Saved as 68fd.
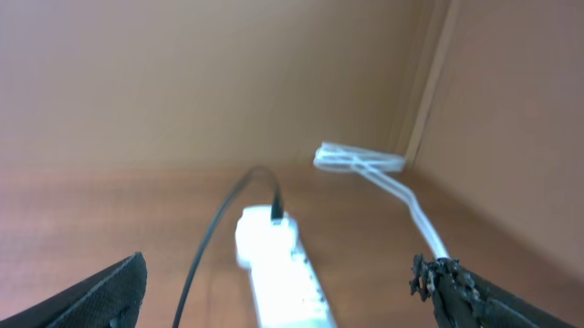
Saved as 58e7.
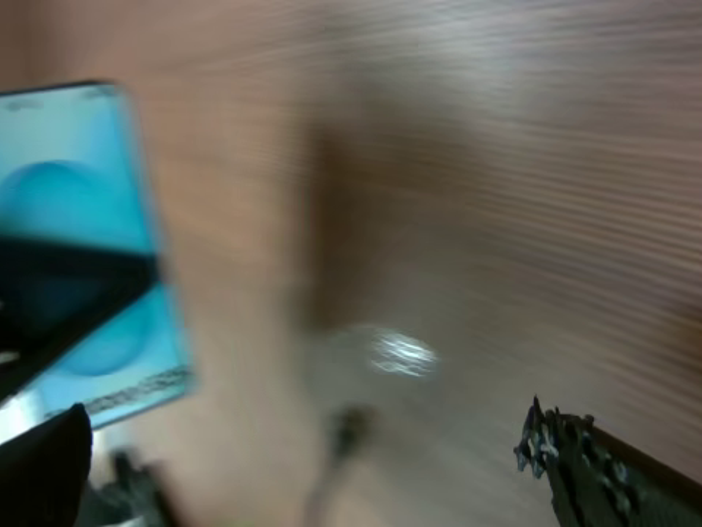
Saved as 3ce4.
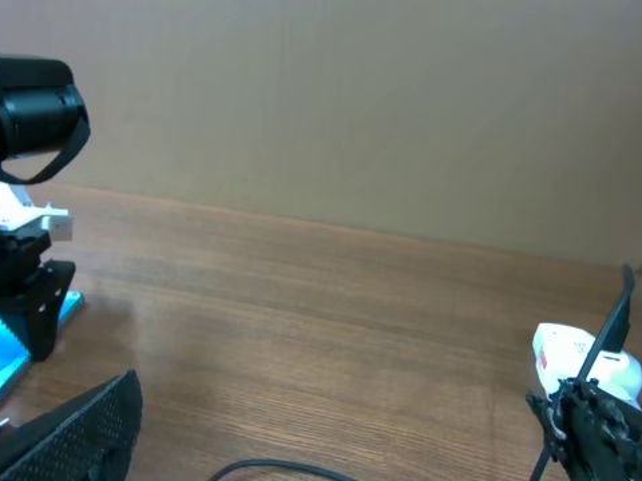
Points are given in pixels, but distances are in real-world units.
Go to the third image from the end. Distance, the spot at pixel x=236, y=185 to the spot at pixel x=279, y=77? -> 228mm
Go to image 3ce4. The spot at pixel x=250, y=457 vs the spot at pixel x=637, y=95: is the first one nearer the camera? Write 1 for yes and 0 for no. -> 1
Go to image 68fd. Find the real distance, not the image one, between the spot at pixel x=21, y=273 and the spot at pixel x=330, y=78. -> 561mm
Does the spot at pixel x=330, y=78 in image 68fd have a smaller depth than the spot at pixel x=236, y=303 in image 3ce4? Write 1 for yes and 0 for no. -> 0
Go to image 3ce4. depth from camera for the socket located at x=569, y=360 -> 323mm
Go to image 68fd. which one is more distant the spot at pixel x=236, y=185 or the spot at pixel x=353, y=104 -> the spot at pixel x=353, y=104
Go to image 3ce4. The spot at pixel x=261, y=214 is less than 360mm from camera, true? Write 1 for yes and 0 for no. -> 0
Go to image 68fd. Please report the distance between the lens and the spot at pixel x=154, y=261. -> 345mm
